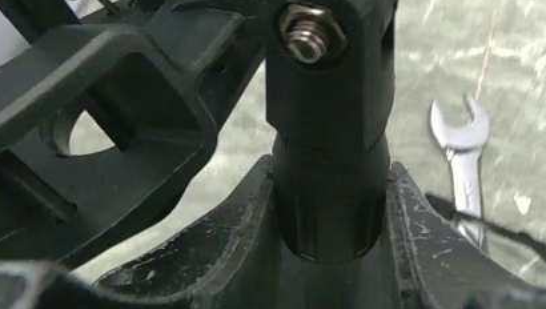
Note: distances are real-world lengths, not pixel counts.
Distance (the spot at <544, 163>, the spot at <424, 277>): 34.9 cm
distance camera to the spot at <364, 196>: 12.2 cm
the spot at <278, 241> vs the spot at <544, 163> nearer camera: the spot at <278, 241>
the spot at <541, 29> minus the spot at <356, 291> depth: 26.7 cm
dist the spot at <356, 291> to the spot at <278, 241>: 4.6 cm
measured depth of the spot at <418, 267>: 8.1 cm
